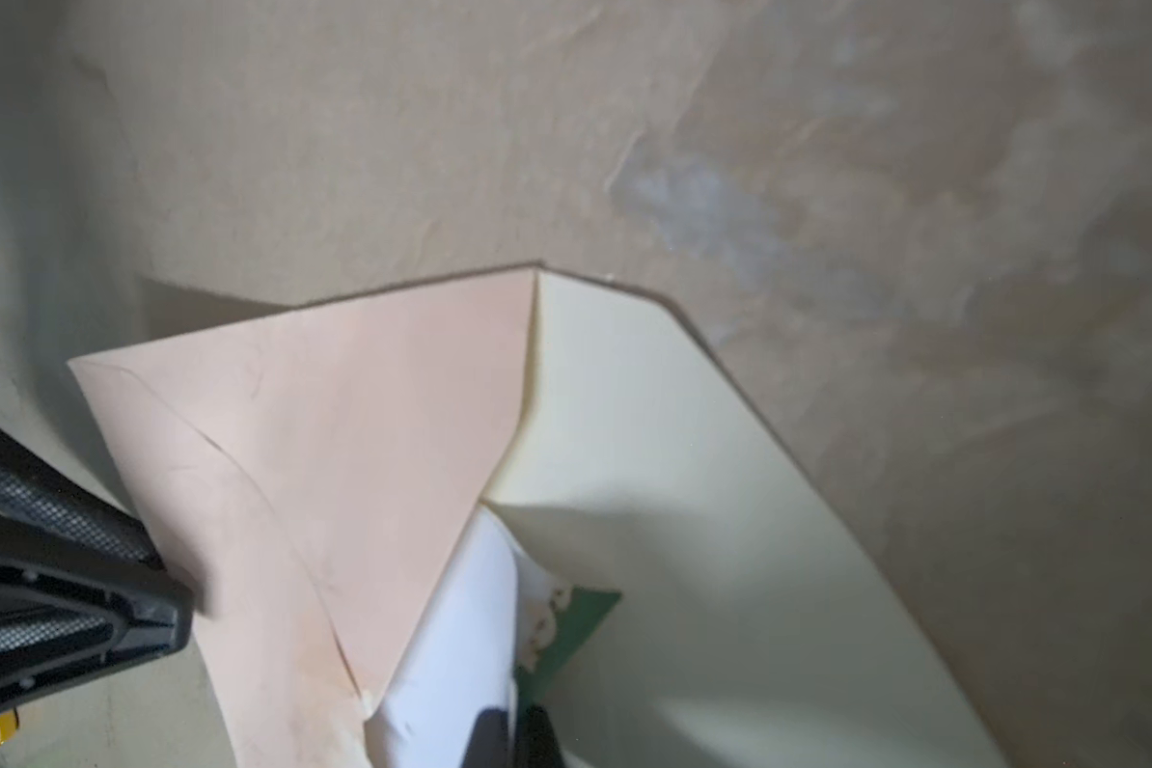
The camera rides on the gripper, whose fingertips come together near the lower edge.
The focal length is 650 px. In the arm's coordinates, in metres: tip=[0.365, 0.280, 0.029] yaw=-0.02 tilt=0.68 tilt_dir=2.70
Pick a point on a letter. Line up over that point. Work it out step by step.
Letter: pixel (457, 643)
Spot straight below the gripper: (541, 715)
Gap right in the image ≈ -0.015 m
Gap up in the image ≈ 0.008 m
Image right, in the arm's axes = (cos(yaw), sin(yaw)) = (cos(-0.02), sin(-0.02)) = (1.000, -0.020)
Image up, in the arm's axes = (-sin(yaw), cos(yaw)) = (0.020, 1.000)
Move = gap right · image right + gap up · image up = -0.015 · (1.000, -0.020) + 0.008 · (0.020, 1.000) = (-0.015, 0.008) m
Target = tip + move = (0.365, 0.280) + (-0.015, 0.008) = (0.350, 0.288) m
Distance to move = √((-0.015)² + 0.008²) = 0.017 m
Lined up to begin with (within 0.02 m)? 0.017 < 0.02, so yes
